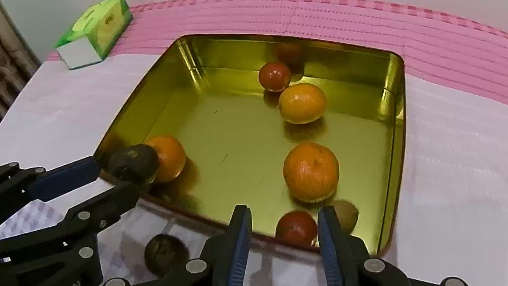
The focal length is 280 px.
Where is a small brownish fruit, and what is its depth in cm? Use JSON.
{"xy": [346, 213], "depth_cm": 17.3}
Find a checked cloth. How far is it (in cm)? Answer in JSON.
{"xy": [486, 242], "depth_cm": 16.2}
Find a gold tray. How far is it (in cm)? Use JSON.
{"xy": [401, 126], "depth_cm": 18.0}
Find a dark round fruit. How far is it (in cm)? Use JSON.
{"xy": [165, 253], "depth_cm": 17.3}
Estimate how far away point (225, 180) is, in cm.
22.3
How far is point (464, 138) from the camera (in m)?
0.215
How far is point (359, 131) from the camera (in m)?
0.233
